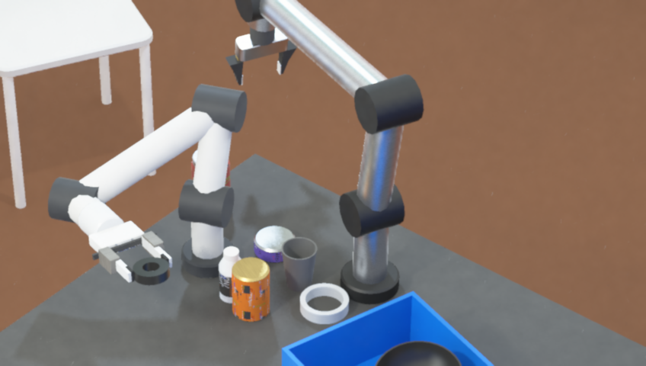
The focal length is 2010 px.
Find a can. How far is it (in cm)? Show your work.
Location: (251, 289)
Edge pixels: (250, 258), (250, 321)
Apparent size = 321 - 258 = 63 px
Physical size ~ 12.5 cm
Distance = focal length * physical size / apparent size = 2010 * 12.5 / 63 = 398.8 cm
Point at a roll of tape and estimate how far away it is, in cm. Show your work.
Location: (322, 315)
Edge pixels: (300, 303), (348, 303)
Apparent size = 348 - 300 = 48 px
Physical size ~ 9.5 cm
Distance = focal length * physical size / apparent size = 2010 * 9.5 / 48 = 397.8 cm
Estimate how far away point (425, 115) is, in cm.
588.5
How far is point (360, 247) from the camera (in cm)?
395.2
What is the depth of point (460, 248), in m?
5.390
